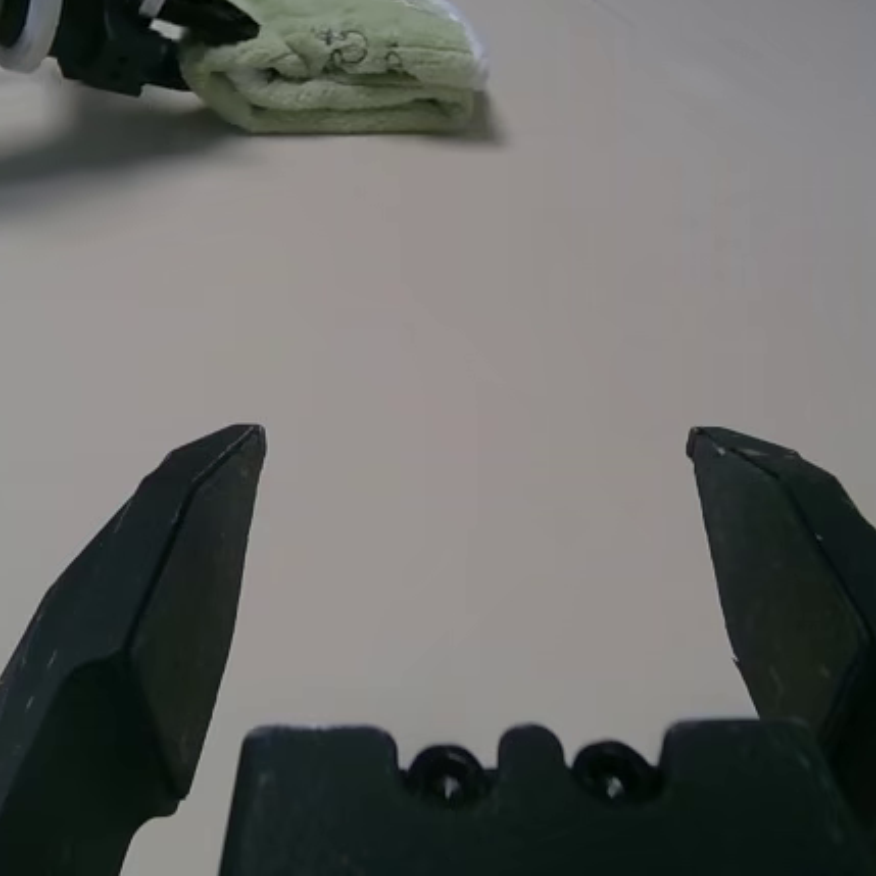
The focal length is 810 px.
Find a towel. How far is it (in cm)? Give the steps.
Position in the image: (356, 50)
Edges: (182, 45), (480, 45)
Apparent size = 480 - 182 = 298 px
Physical size: about 16.3 cm
Depth = focal length * physical size / apparent size = 810 * 16.3 / 298 = 44.3 cm
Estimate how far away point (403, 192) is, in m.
0.405
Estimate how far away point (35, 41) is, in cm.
35.6
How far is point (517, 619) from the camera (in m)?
0.240
